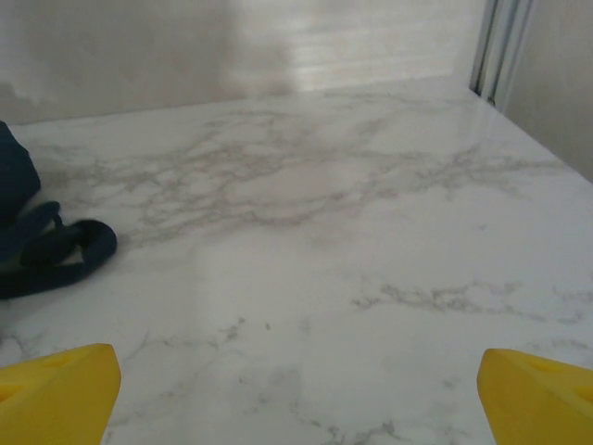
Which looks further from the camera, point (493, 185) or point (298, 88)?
point (298, 88)

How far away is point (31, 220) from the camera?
0.22 m

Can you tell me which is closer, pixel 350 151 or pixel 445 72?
pixel 350 151

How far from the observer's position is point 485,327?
0.19m

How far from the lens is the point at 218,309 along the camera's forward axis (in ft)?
0.70

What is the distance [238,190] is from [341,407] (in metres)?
0.19

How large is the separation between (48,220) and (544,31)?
48.6 centimetres

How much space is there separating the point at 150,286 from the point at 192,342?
5.5cm

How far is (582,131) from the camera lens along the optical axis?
34.0cm

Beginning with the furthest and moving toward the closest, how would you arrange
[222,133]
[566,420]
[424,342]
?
1. [222,133]
2. [424,342]
3. [566,420]

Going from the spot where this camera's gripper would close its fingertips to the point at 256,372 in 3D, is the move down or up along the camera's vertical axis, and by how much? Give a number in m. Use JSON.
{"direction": "down", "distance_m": 0.037}

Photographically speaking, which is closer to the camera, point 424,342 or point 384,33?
point 424,342

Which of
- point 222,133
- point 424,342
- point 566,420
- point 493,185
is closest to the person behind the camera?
point 566,420

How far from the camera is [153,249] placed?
259 millimetres

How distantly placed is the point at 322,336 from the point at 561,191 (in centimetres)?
22.0

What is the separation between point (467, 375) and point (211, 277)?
0.15m

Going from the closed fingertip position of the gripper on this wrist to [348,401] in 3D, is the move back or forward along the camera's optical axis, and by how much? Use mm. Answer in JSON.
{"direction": "forward", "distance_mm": 74}

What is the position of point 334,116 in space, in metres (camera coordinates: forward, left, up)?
(0.406, -0.042, 0.122)

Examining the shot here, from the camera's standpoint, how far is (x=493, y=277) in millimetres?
215

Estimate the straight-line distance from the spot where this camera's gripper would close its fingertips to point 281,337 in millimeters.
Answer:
106

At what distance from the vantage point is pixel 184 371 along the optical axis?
7.29 inches

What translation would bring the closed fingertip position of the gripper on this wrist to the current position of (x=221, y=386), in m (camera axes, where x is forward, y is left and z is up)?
(0.085, 0.037, -0.043)

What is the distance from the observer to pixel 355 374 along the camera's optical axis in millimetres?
177

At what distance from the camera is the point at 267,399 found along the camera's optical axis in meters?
0.17

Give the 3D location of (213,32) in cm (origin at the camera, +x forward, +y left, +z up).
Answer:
(41.8, 9.5, 22.2)

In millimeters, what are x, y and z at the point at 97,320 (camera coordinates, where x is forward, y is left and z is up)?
(214, 118, -56)

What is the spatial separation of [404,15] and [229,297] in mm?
391
